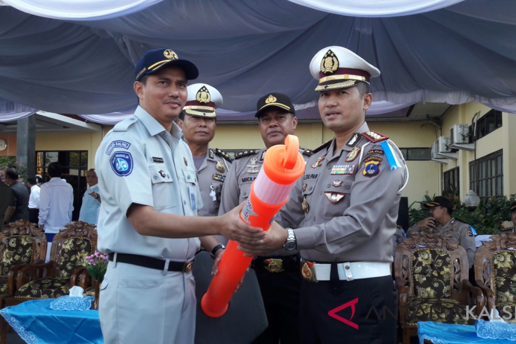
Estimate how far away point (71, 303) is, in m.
3.023
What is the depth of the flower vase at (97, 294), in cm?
340.0
